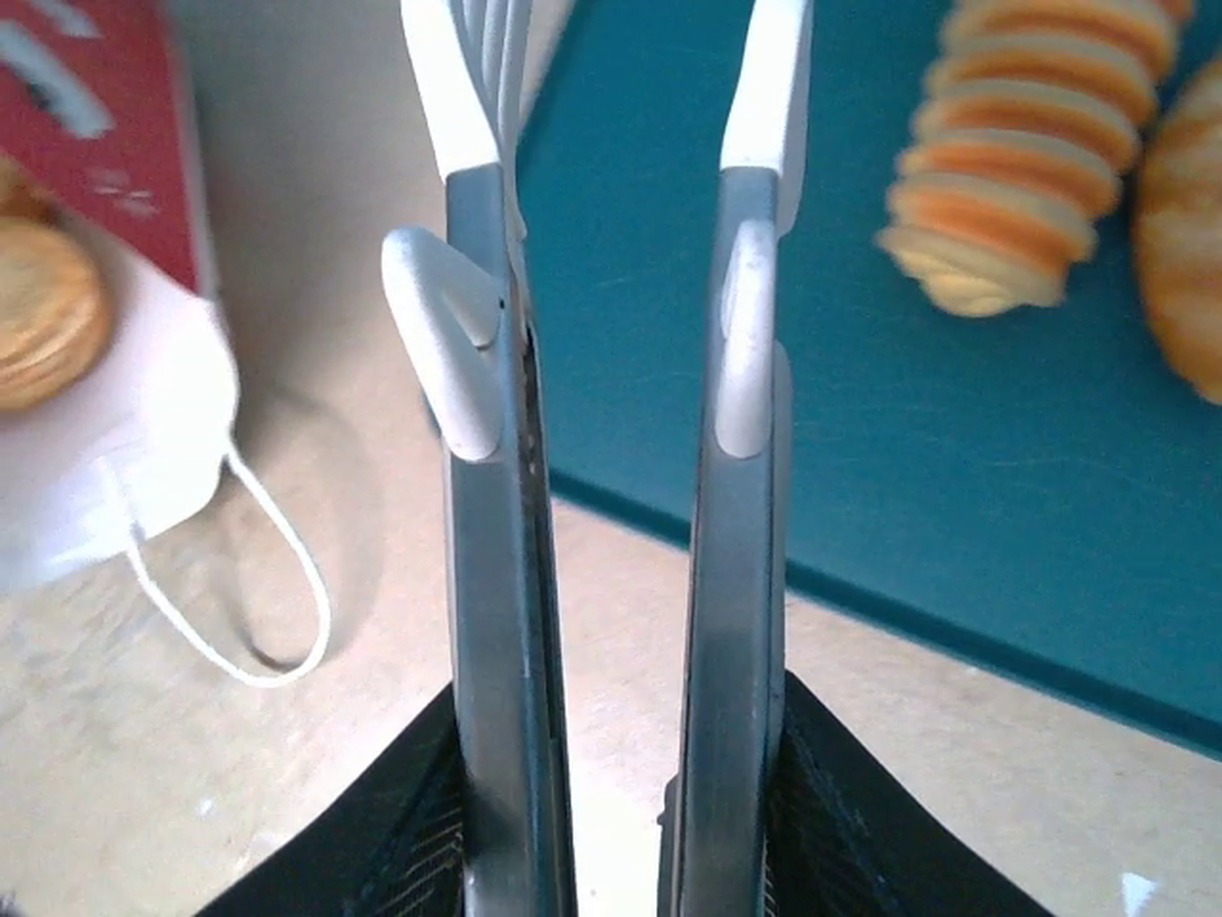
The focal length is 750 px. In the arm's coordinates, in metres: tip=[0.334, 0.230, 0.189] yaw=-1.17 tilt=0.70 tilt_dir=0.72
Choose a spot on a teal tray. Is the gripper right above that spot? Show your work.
Teal tray: at (1007, 482)
Spot straight below the gripper: (622, 709)
Offset right in the image ≈ 0.084 m
Offset up in the image ≈ 0.047 m
Image right, in the arm's axes = (cos(yaw), sin(yaw)) = (cos(-1.17), sin(-1.17)) = (0.390, -0.921)
Image up, in the arm's axes = (-sin(yaw), cos(yaw)) = (0.921, 0.390)
Move = offset right × image right + offset up × image up = 0.084 × (0.390, -0.921) + 0.047 × (0.921, 0.390) = (0.076, -0.059) m
Goal = tip + move = (0.334, 0.230) + (0.076, -0.059) = (0.410, 0.171) m
Distance to move = √(0.076² + (-0.059)²) = 0.096 m
Lined up (within 0.02 m)? 0.096 ≥ 0.02, so no
